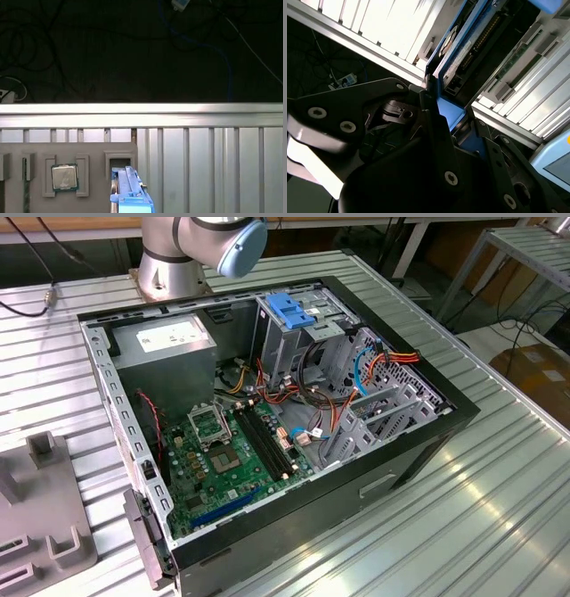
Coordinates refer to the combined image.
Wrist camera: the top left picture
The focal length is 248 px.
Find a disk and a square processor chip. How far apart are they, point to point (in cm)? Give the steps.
Disk: pixel (129, 192), depth ≈ 15.9 cm
Square processor chip: pixel (65, 177), depth ≈ 34.6 cm
Offset in the image plane ≈ 8.6 cm
Depth offset = 34.6 - 15.9 = 18.7 cm
Distance = sqrt(offset in the image plane^2 + depth offset^2) = sqrt(8.6^2 + 18.7^2) = 20.6 cm
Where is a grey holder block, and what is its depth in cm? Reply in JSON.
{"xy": [11, 154], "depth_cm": 35.1}
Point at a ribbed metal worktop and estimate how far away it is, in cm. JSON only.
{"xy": [230, 185], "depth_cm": 38.0}
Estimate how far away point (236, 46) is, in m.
1.251
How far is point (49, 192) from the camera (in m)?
0.347
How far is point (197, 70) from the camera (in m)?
1.242
